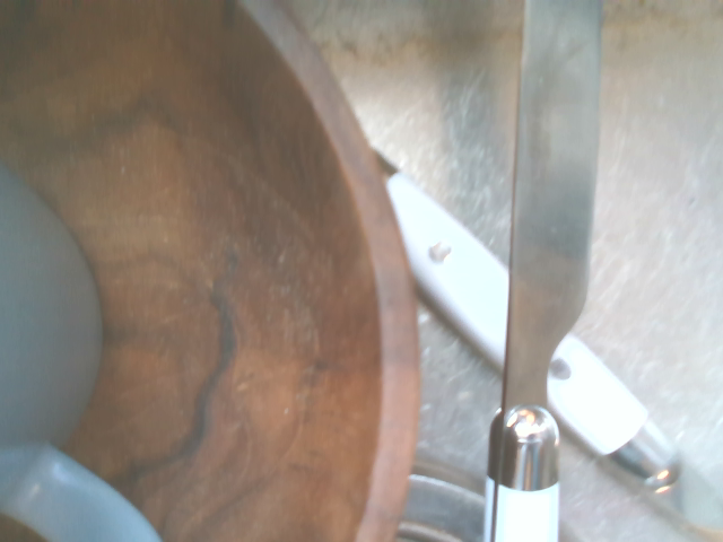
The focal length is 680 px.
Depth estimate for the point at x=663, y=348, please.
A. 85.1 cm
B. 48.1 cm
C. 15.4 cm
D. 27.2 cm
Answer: C
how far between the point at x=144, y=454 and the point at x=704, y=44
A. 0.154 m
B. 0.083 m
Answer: A
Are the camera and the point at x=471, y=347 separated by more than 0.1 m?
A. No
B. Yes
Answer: B
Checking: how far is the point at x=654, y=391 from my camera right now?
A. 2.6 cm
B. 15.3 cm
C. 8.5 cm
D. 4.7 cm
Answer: B
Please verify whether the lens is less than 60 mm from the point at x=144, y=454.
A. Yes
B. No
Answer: B
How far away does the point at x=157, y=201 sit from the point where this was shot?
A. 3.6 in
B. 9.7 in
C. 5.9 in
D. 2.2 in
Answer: C
